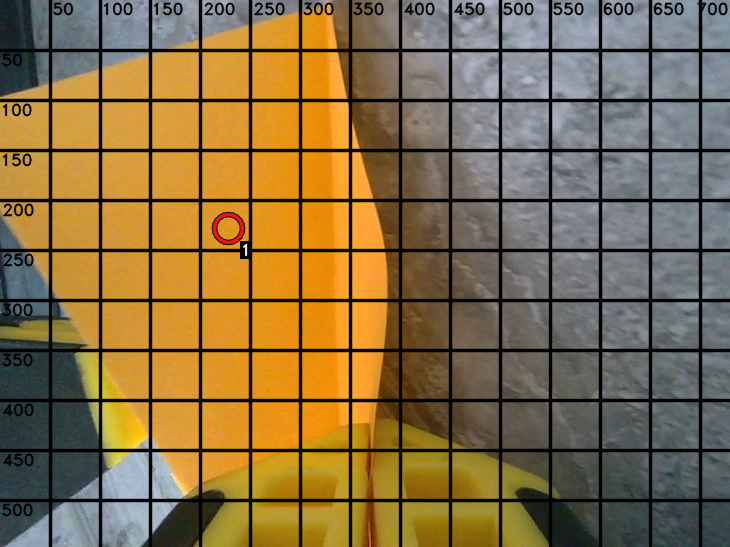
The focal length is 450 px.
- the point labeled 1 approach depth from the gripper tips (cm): 2
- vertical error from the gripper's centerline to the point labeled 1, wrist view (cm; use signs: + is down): -4
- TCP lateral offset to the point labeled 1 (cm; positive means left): 3
